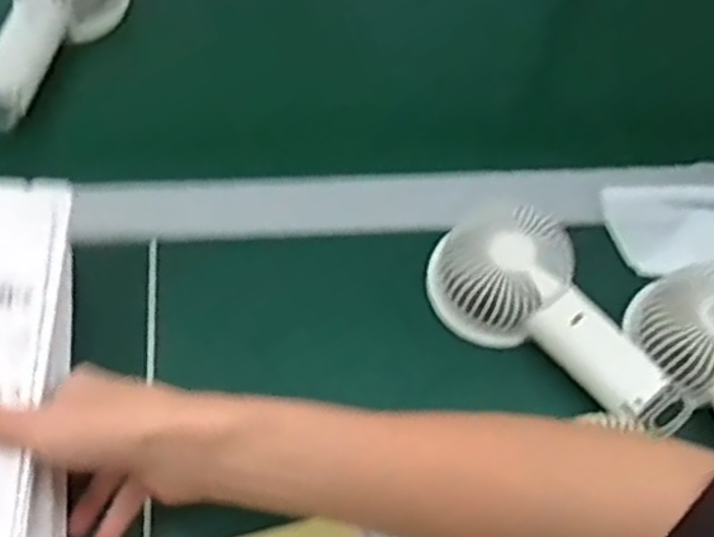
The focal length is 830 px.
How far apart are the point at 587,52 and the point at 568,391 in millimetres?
597

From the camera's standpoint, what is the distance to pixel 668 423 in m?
0.51

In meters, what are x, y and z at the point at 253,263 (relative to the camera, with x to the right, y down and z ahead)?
(-0.072, -0.002, 0.565)

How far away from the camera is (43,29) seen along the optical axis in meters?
0.62

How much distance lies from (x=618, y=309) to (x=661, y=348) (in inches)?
2.11

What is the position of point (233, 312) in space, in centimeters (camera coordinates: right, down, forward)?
(-8.3, 3.1, 55.1)

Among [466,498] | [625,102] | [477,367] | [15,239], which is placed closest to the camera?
[466,498]

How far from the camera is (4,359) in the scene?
44.1cm

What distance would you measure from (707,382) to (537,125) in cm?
61.9

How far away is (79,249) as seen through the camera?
55.3 centimetres

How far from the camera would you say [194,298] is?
1.806 feet

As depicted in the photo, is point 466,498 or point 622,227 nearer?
point 466,498

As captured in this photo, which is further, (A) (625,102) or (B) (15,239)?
(A) (625,102)

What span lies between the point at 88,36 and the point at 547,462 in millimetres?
500

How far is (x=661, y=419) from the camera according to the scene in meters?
0.51

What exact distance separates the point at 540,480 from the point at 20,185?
351mm

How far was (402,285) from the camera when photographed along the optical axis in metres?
0.56

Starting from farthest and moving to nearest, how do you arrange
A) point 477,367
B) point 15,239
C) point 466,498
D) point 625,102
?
point 625,102 > point 477,367 > point 15,239 > point 466,498

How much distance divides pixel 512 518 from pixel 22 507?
9.70 inches

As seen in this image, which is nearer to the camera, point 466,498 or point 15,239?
point 466,498

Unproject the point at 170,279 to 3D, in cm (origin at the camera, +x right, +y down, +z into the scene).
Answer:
(-12.7, 0.9, 55.5)

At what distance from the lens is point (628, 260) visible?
60.1 centimetres

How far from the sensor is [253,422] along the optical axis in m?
0.36
